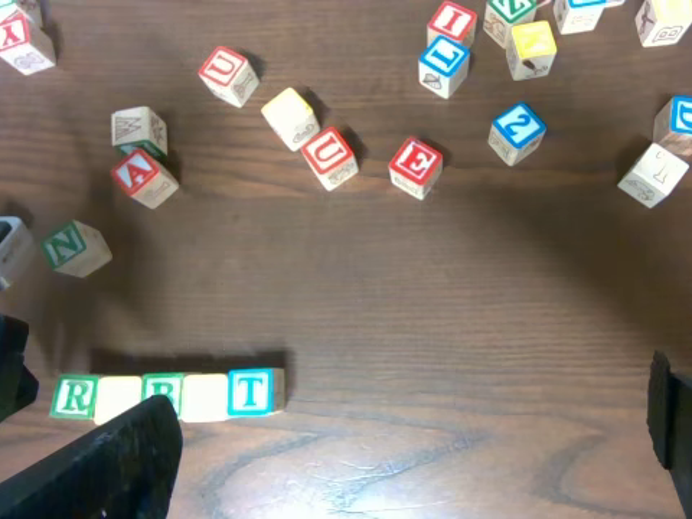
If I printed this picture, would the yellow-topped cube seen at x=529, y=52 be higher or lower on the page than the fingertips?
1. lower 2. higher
2
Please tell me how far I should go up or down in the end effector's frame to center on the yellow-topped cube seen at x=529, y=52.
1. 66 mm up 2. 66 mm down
1
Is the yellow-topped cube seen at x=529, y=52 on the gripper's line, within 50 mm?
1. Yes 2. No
2
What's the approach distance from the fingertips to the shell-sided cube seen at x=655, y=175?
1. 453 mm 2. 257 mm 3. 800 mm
2
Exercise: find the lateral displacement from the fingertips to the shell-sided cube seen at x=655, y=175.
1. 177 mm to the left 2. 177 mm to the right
2
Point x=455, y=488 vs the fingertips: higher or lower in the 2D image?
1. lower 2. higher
1
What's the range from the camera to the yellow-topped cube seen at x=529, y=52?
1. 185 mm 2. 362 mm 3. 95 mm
2
